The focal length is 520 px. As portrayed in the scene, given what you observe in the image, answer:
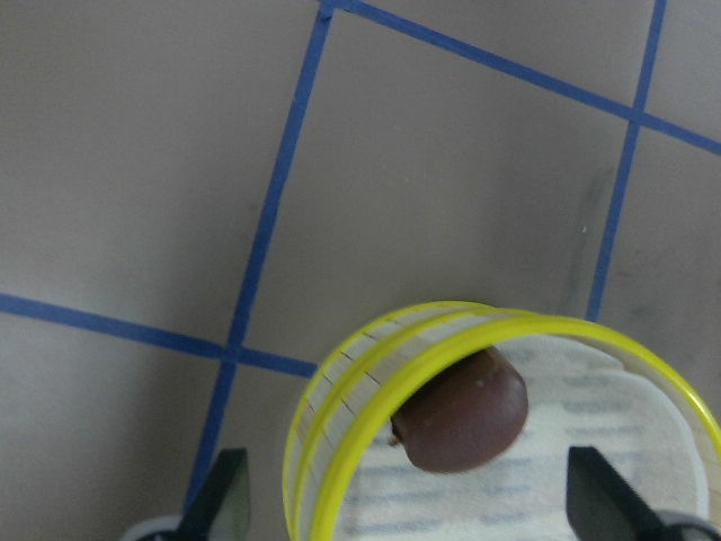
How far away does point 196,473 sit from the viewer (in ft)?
1.060

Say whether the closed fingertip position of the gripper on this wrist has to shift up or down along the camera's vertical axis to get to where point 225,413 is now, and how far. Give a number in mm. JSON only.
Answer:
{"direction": "down", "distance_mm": 32}

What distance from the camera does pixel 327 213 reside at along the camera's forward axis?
344 millimetres

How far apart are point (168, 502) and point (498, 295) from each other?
0.254m

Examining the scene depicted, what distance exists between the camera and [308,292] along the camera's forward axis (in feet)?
1.117

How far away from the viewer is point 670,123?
0.406 metres

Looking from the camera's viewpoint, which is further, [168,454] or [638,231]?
[638,231]

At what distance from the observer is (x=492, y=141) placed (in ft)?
1.219

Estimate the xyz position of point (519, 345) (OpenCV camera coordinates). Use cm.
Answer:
(8.2, 4.0, 27.6)

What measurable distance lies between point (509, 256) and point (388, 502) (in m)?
0.192

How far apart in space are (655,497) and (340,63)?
32.5cm

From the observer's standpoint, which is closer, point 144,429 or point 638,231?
point 144,429

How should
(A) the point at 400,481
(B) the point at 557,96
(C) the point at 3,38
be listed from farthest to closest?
(B) the point at 557,96
(C) the point at 3,38
(A) the point at 400,481

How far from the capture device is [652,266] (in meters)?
0.400

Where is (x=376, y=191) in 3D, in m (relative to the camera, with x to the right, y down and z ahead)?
(0.008, -0.053, 0.352)

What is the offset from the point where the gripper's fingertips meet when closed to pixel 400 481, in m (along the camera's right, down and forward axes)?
(0.006, 0.049, 0.102)

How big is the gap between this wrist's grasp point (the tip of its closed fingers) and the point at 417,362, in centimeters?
7.9

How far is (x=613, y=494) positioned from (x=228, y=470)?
9.2 centimetres

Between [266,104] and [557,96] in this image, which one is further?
[557,96]

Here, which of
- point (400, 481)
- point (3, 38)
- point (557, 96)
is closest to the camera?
point (400, 481)

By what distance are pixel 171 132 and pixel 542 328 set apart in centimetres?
24.6

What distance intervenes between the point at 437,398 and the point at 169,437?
18.1cm

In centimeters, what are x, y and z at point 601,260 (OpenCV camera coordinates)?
(17.7, -0.7, 39.0)

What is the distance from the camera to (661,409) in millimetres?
281

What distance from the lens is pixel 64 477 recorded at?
30.7cm

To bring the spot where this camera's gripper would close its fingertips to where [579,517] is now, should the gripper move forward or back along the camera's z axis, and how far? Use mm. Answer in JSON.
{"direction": "back", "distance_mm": 23}

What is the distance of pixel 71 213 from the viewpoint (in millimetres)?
310
